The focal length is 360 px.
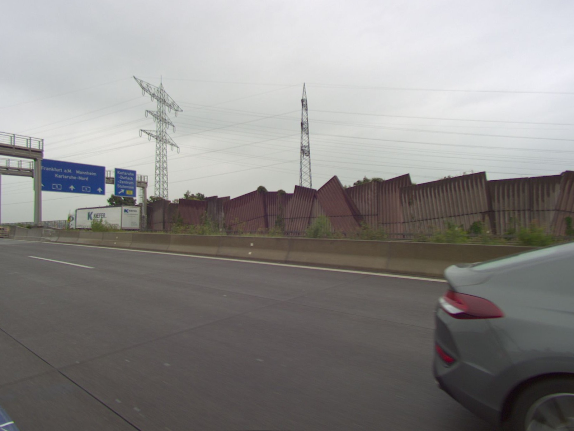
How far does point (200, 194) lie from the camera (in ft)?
200

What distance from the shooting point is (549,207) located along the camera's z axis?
25745mm

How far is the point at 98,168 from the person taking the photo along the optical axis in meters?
49.5

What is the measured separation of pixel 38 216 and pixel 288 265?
30.5 metres

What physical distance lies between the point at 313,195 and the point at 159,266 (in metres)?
26.8

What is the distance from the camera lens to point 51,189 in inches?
1753

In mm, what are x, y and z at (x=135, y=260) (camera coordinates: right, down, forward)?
(-5634, 1618, 12945)

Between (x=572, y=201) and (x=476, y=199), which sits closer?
(x=572, y=201)

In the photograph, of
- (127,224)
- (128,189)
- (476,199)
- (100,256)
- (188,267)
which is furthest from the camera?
(128,189)

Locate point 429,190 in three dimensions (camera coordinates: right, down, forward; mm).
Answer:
(11580, -1974, 30214)

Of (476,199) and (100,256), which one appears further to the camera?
(476,199)

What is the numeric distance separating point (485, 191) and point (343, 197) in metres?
11.7

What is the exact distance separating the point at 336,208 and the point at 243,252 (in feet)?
74.8

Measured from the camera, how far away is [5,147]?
29.8 m

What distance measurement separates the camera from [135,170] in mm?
53746

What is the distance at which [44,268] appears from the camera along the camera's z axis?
10831 mm

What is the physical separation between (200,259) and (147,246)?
5.87 meters

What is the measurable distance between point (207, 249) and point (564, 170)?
24.7m

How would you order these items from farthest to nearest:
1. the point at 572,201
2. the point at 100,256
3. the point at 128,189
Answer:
the point at 128,189 → the point at 572,201 → the point at 100,256

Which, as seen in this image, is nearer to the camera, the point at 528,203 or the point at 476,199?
the point at 528,203

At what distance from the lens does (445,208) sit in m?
29.4

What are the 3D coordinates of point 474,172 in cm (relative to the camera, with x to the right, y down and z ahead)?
(1442, -326, 2882)

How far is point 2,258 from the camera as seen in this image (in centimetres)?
1405
